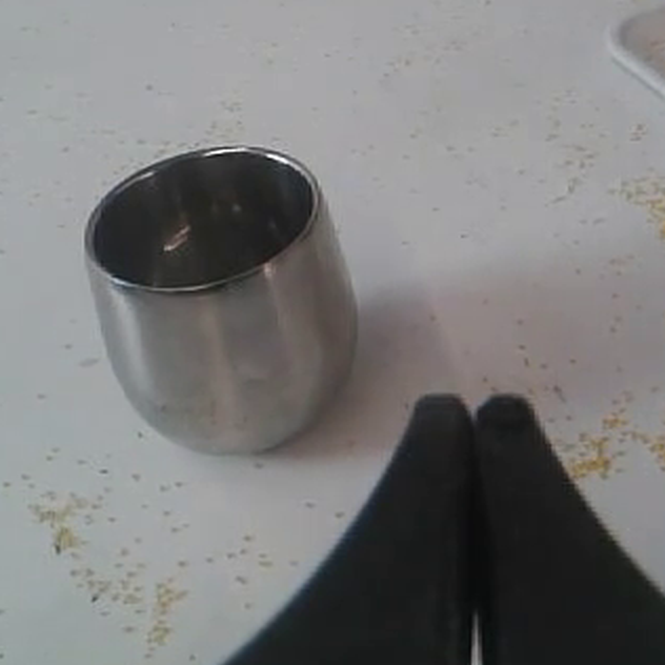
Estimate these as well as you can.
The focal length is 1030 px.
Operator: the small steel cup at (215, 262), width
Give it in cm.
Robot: 6.7 centimetres
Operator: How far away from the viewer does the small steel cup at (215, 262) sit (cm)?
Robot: Depth: 32.8 centimetres.
